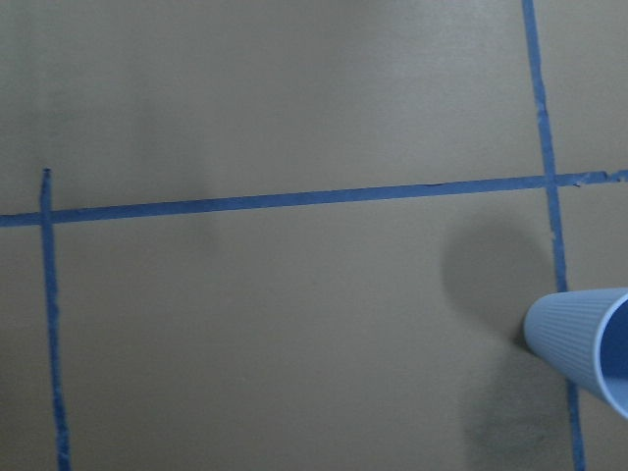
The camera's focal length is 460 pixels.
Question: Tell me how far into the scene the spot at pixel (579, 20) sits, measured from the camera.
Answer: Around 38.0 centimeters

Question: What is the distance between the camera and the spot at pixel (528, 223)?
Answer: Around 37.0 centimeters

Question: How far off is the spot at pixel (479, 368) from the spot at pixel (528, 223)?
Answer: Around 12.3 centimeters

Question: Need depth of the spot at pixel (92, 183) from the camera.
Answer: Around 35.7 centimeters

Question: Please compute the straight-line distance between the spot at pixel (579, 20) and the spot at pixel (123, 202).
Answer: Around 40.3 centimeters

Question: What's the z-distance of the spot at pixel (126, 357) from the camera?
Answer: Around 35.1 centimeters

